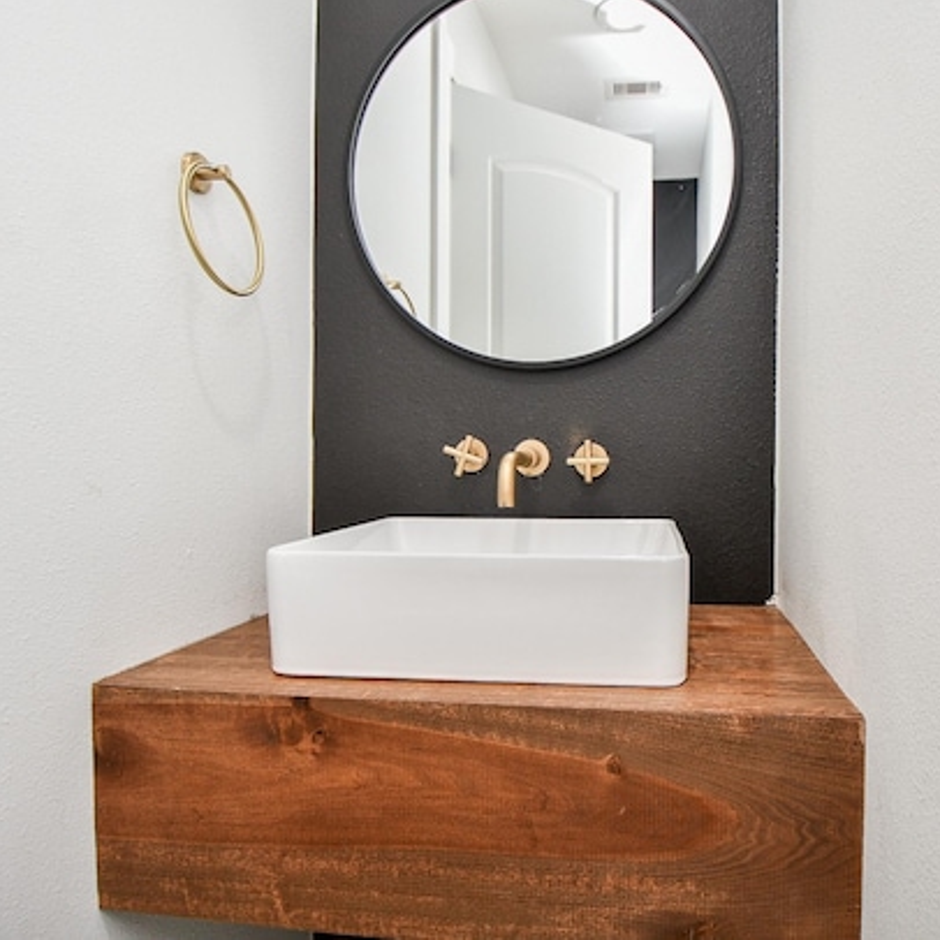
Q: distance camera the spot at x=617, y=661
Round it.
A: 85cm
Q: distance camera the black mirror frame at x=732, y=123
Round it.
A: 124cm
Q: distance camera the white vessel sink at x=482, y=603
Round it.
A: 85cm
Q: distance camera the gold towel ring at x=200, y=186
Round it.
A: 102cm
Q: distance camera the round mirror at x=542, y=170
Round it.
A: 128cm
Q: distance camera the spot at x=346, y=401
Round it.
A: 133cm
